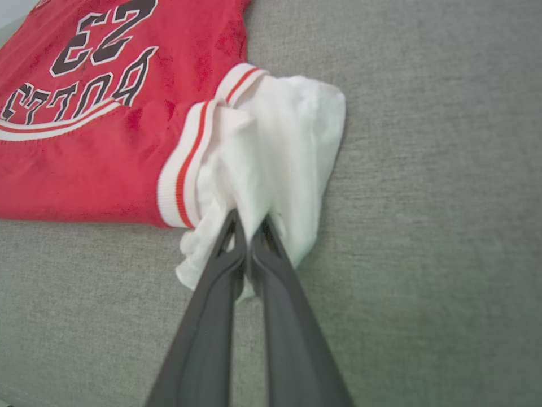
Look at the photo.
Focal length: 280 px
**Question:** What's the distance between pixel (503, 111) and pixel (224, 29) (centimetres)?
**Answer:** roughly 15.5 cm

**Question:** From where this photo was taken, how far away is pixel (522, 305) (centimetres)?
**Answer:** Looks like 10.0 cm.

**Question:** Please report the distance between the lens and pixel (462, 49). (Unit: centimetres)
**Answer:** 13.5 cm.

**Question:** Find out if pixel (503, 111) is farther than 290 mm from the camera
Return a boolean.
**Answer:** false

